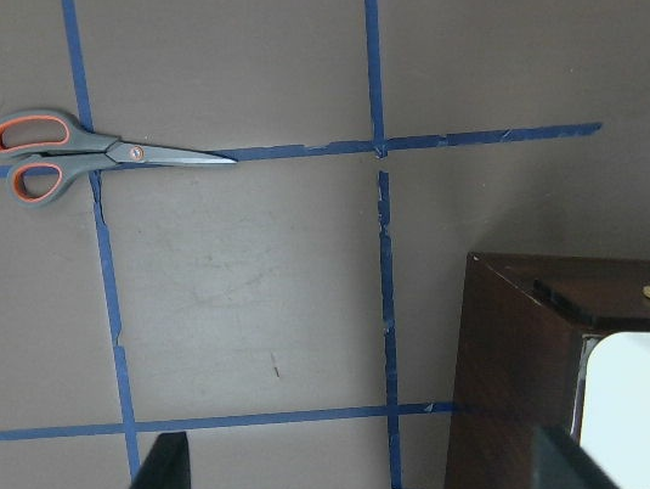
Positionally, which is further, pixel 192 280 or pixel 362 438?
pixel 362 438

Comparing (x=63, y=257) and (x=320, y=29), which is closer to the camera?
(x=320, y=29)

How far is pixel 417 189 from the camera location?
47.6 cm

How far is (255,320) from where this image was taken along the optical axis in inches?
19.51

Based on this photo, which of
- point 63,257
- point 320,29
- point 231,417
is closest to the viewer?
point 320,29

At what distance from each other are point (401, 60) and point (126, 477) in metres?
0.448

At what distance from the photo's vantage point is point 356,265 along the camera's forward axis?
488 millimetres

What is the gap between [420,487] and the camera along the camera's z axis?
532 millimetres

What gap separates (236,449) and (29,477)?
7.73 inches

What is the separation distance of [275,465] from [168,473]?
42.8 centimetres

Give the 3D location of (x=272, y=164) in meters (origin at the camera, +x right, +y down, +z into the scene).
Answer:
(-0.044, -0.067, 0.469)

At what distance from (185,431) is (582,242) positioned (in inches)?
15.42

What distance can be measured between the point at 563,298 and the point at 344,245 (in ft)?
0.643

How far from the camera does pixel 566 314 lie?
1.039 feet

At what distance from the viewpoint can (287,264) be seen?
0.486 m

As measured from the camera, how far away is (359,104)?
46.1 cm

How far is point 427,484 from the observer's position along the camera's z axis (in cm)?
53.1

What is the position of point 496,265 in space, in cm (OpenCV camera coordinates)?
(13.3, 1.7, 44.0)

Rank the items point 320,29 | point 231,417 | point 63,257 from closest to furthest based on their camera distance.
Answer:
1. point 320,29
2. point 63,257
3. point 231,417

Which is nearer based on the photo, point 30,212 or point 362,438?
point 30,212

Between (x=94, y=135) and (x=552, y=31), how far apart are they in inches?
15.00

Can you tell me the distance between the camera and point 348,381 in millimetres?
509

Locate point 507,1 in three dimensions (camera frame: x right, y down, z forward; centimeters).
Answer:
(14.5, -19.3, 44.8)
